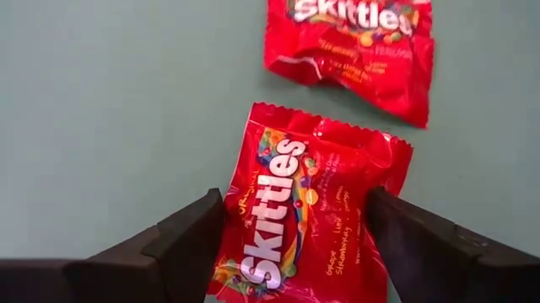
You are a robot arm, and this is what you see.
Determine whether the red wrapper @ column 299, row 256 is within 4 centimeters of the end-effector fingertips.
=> Yes
